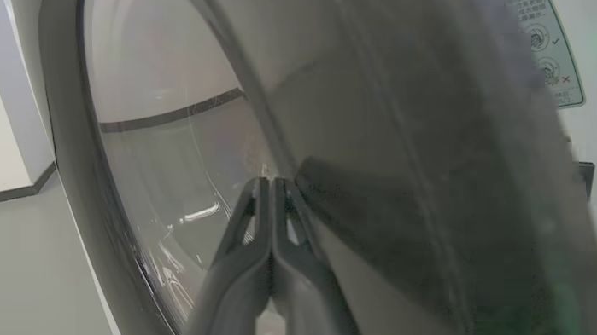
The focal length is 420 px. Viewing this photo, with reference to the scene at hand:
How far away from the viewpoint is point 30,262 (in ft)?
3.402

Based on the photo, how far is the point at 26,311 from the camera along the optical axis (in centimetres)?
86.2

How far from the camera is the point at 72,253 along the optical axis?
3.462 ft

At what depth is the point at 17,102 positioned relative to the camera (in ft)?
4.788

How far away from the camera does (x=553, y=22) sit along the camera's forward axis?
18.4cm

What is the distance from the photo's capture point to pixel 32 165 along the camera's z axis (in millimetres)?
1513

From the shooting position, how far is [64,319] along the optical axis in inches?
32.77

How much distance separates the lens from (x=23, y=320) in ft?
2.734
